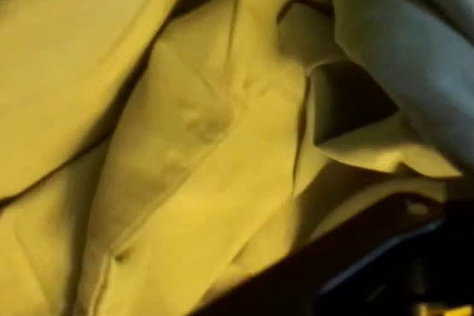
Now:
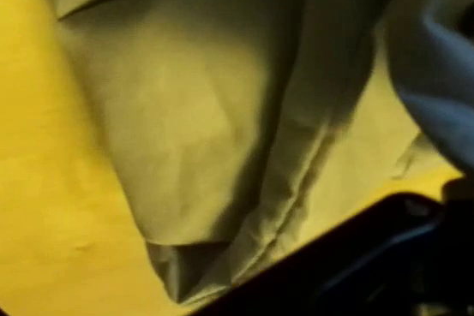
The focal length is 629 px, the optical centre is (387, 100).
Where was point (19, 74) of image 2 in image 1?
out of view
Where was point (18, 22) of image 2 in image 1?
out of view
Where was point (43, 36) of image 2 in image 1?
out of view
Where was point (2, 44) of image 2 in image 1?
out of view
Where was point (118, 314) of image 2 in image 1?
out of view
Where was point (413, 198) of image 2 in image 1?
on the gripper
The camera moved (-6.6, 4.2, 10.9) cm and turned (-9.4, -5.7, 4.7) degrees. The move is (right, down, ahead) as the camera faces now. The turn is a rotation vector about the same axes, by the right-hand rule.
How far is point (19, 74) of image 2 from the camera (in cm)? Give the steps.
Match in image 1: out of view, so can't triangulate
Estimated depth: about 21.2 cm
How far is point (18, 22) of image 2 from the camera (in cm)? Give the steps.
Match in image 1: out of view, so can't triangulate
Estimated depth: about 19.9 cm
